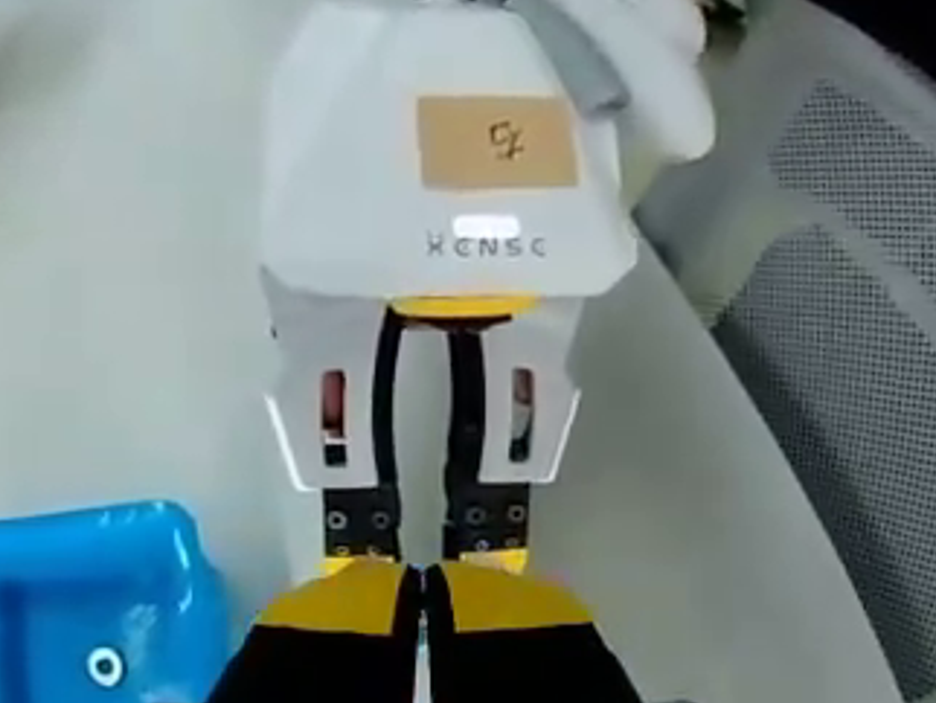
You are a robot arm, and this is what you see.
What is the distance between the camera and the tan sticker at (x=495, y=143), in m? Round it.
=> 0.10
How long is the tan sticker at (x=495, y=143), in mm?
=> 25
